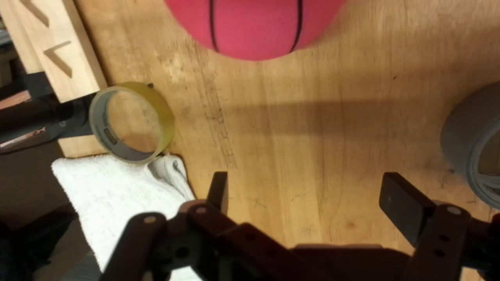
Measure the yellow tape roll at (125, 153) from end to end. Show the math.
Real size ≈ 8.1 cm
Endpoints: (104, 89), (159, 152)
Size in the image = √((159 - 104)² + (152 - 89)²) = 84 px
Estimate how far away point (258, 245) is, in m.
0.087
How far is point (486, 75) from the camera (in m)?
0.221
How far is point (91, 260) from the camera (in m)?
2.025
